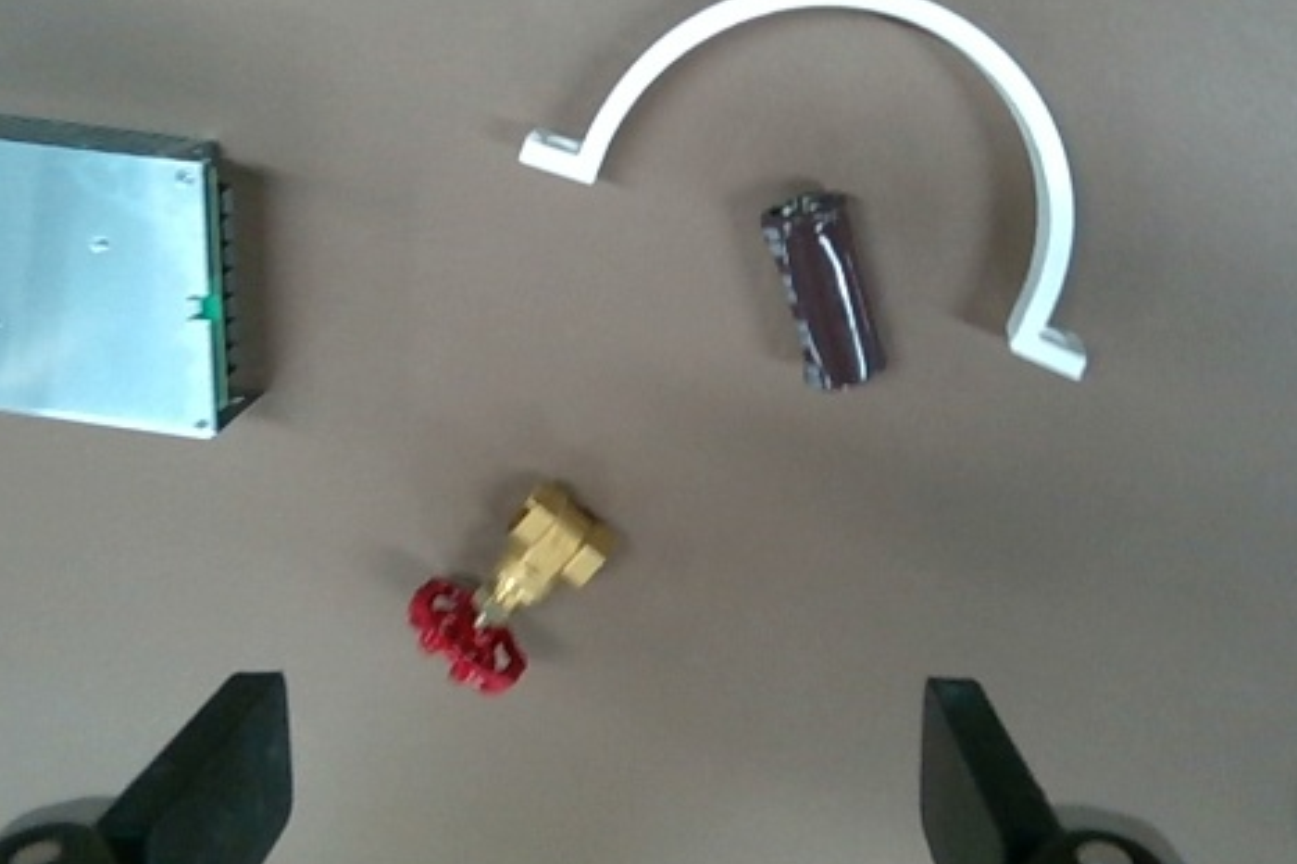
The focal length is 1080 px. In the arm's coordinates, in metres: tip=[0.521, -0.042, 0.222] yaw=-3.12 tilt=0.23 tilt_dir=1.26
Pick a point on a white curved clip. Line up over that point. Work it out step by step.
White curved clip: at (548, 151)
Going straight down, the gripper lands at: (691, 309)
Offset right in the picture ≈ -0.043 m
Offset up in the picture ≈ 0.060 m
Picture right, in the arm's axes = (cos(yaw), sin(yaw)) = (cos(-3.12), sin(-3.12)) = (-1.000, -0.022)
Picture up, in the arm's axes = (-sin(yaw), cos(yaw)) = (0.022, -1.000)
Move = offset right * picture right + offset up * picture up = -0.043 * (-1.000, -0.022) + 0.060 * (0.022, -1.000) = (0.044, -0.059) m
Target = tip + move = (0.521, -0.042) + (0.044, -0.059) = (0.565, -0.101) m
Distance to move = sqrt(0.044^2 + (-0.059)^2) = 0.074 m
Lined up already (within 0.02 m)? 0.074 >= 0.02, so no
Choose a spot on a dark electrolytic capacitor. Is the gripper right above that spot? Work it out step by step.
Dark electrolytic capacitor: at (809, 234)
Going straight down, the gripper lands at: (691, 309)
Offset right in the picture ≈ 0.041 m
Offset up in the picture ≈ 0.033 m
Picture right, in the arm's axes = (cos(yaw), sin(yaw)) = (cos(-3.12), sin(-3.12)) = (-1.000, -0.022)
Picture up, in the arm's axes = (-sin(yaw), cos(yaw)) = (0.022, -1.000)
Move = offset right * picture right + offset up * picture up = 0.041 * (-1.000, -0.022) + 0.033 * (0.022, -1.000) = (-0.040, -0.034) m
Target = tip + move = (0.521, -0.042) + (-0.040, -0.034) = (0.481, -0.076) m
Distance to move = sqrt((-0.040)^2 + (-0.034)^2) = 0.052 m
Lined up (within 0.02 m)? 0.052 >= 0.02, so no
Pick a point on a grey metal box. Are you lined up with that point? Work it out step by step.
Grey metal box: at (37, 268)
Going straight down, the gripper lands at: (691, 309)
Offset right in the picture ≈ -0.219 m
Offset up in the picture ≈ 0.024 m
Picture right, in the arm's axes = (cos(yaw), sin(yaw)) = (cos(-3.12), sin(-3.12)) = (-1.000, -0.022)
Picture up, in the arm's axes = (-sin(yaw), cos(yaw)) = (0.022, -1.000)
Move = offset right * picture right + offset up * picture up = -0.219 * (-1.000, -0.022) + 0.024 * (0.022, -1.000) = (0.220, -0.019) m
Target = tip + move = (0.521, -0.042) + (0.220, -0.019) = (0.741, -0.061) m
Distance to move = sqrt(0.220^2 + (-0.019)^2) = 0.221 m
Lined up (within 0.02 m)? 0.221 >= 0.02, so no
